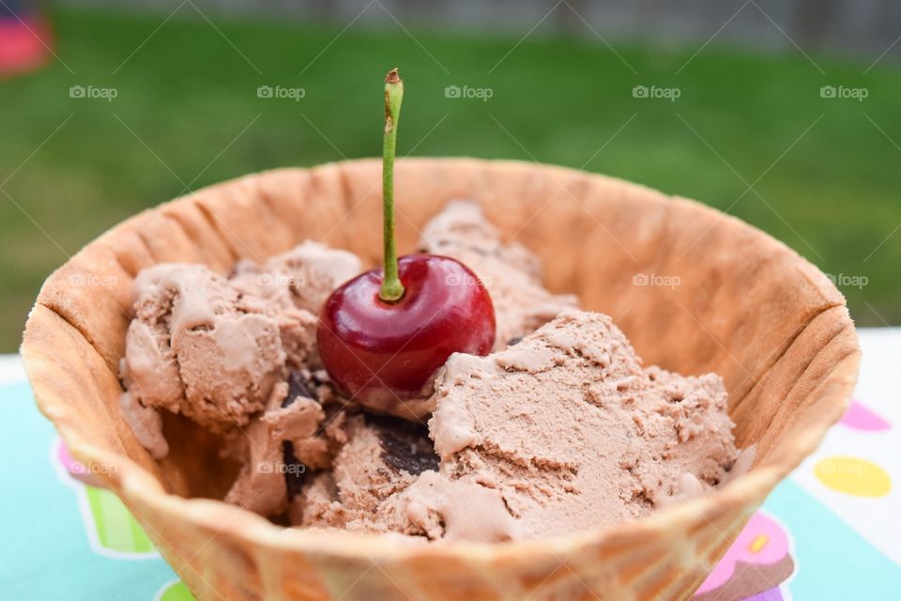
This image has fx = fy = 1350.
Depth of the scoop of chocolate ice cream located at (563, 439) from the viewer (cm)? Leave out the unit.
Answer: 17.5
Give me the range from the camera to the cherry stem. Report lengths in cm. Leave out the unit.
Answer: 18.7
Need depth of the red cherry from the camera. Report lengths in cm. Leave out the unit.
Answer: 18.4
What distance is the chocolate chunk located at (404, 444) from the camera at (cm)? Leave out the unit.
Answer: 18.9
